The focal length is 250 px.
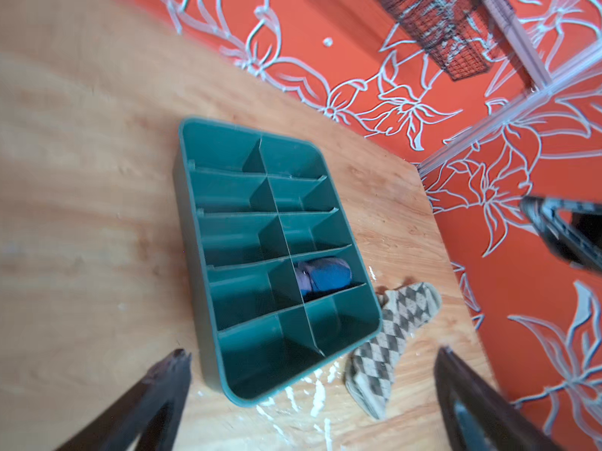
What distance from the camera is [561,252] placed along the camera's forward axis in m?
0.270

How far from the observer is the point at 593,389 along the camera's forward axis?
0.535m

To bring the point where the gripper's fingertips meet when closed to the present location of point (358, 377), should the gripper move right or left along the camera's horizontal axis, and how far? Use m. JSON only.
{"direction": "right", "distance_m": 0.082}

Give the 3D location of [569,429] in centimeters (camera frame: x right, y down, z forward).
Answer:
(59.6, 42.5, 55.5)

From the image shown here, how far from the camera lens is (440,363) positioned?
0.088 meters

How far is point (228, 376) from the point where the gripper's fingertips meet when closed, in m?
0.249

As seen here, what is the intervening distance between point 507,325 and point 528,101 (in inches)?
23.55

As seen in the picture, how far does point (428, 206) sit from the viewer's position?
82.4 centimetres

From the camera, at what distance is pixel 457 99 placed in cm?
71.5

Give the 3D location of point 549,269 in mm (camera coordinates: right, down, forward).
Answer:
(629, 104, 622)

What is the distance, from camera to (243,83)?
537 millimetres

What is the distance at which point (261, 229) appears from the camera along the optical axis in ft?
1.271

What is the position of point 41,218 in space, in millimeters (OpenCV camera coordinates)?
(-263, -7, 265)

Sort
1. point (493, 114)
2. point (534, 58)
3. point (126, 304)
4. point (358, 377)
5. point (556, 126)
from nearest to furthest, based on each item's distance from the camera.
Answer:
1. point (126, 304)
2. point (358, 377)
3. point (534, 58)
4. point (556, 126)
5. point (493, 114)

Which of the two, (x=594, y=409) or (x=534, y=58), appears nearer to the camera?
(x=594, y=409)

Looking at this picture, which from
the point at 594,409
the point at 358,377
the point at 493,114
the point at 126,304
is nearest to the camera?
the point at 126,304

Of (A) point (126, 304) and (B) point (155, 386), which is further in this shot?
(A) point (126, 304)

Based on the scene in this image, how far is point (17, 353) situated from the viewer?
223 millimetres

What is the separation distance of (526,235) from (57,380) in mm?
943

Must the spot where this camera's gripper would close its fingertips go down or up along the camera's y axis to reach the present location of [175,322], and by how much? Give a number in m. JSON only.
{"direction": "down", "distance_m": 0.054}

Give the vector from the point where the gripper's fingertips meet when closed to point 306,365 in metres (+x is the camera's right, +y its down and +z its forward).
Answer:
(0.004, 0.095, 0.185)

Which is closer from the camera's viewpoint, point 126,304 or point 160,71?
point 126,304

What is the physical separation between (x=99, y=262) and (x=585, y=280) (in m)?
0.924

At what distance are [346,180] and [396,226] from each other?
17.8cm

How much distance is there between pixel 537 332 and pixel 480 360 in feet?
0.537

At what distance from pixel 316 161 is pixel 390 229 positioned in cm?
29.8

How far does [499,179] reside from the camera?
745 mm
